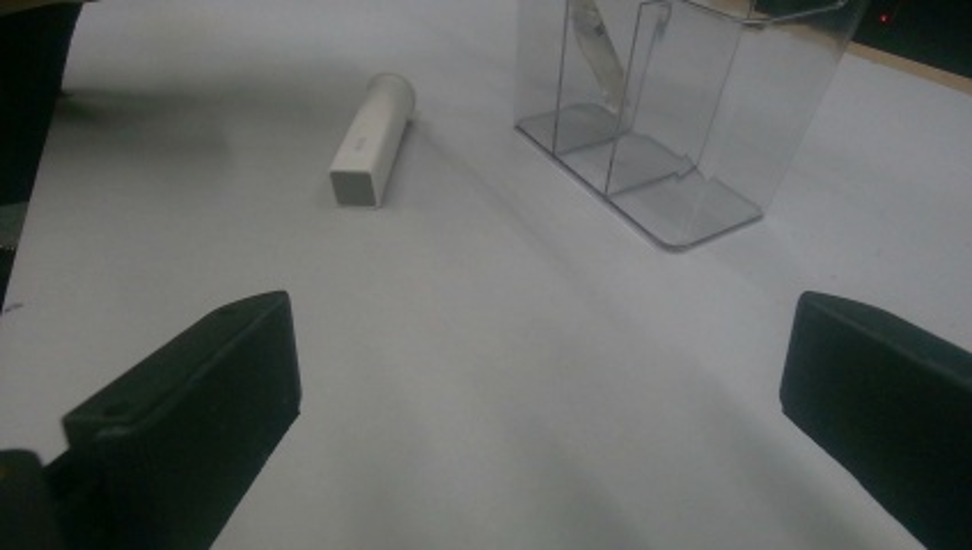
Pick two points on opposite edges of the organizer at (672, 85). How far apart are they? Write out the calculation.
Physical span ≈ 13.5 cm
Opposite edges: (516, 124), (808, 124)
Span in pixels = 808 − 516 = 292 px
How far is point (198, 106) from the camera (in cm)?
28.9
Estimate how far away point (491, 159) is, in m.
0.250
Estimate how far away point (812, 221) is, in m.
0.215
